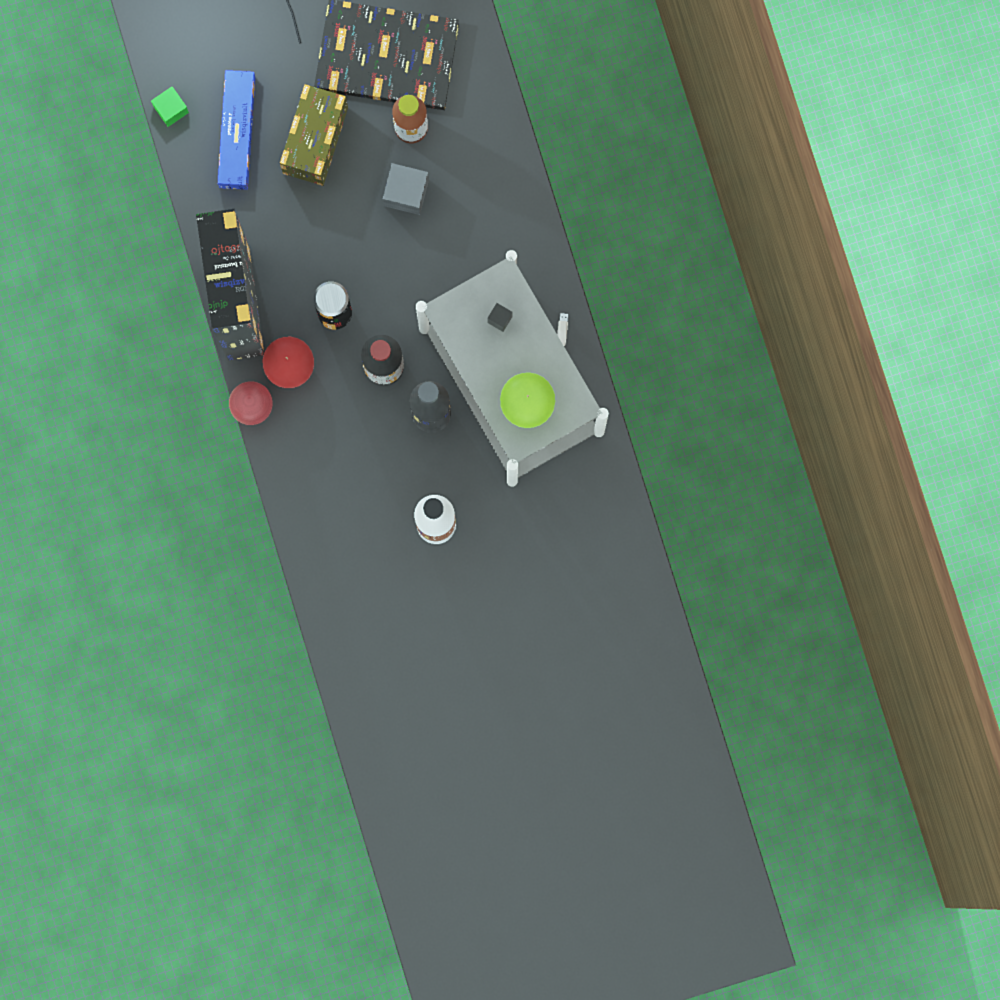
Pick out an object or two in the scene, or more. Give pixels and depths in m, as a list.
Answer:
- can [332, 305]: 5.220 m
- block [170, 106]: 5.351 m

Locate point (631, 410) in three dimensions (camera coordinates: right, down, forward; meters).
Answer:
(0.227, -0.154, 5.967)

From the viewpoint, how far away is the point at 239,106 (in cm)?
535.5

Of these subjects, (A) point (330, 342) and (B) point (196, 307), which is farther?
(B) point (196, 307)

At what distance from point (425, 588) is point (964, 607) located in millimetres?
1103

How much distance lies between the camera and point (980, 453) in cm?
595.8

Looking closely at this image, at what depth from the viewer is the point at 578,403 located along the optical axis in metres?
5.130

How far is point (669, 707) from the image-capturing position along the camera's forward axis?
5.285m

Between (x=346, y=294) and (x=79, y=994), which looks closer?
(x=346, y=294)

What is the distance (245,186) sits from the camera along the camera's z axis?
535.2cm

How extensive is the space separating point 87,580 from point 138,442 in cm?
25.3

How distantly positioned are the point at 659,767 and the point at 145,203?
57.42 inches

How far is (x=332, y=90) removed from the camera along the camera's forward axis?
17.644 feet

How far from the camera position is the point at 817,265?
5.078 metres

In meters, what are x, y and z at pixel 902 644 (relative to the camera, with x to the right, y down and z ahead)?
(0.629, 0.226, 5.406)

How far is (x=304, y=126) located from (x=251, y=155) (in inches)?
4.75

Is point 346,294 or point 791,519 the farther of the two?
point 791,519

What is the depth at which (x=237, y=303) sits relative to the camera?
504.7cm
